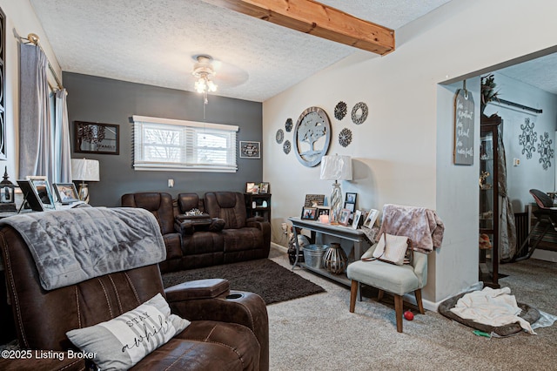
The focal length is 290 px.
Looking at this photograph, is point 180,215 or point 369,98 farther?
point 180,215

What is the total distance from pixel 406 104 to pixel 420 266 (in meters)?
1.59

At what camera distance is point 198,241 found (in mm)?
4117

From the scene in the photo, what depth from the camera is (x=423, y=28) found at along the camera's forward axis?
9.15ft

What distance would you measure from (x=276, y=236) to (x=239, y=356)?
13.3ft

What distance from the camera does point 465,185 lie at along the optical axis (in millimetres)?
2957

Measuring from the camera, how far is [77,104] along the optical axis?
430 centimetres

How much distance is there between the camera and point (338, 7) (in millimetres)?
2670

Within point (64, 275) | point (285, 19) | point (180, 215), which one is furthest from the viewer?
point (180, 215)

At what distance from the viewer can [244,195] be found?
5.24 metres

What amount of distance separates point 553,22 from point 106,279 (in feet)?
10.4

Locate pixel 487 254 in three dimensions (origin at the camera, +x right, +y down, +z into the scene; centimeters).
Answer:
(240, 79, 334)

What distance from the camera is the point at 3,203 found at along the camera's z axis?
5.33ft

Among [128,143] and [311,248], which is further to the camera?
[128,143]

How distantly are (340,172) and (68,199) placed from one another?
2688 mm

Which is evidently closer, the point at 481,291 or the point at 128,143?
the point at 481,291

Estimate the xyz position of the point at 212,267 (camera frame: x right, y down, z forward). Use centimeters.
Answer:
(-93, 117, 414)

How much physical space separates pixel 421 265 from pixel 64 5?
12.9 ft

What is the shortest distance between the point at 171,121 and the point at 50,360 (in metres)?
4.39

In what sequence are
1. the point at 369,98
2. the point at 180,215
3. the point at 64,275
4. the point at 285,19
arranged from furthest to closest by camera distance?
the point at 180,215
the point at 369,98
the point at 285,19
the point at 64,275

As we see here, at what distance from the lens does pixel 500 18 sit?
222 cm

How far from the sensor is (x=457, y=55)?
2.52m

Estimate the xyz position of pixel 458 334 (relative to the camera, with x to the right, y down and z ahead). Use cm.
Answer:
(140, 117, 228)
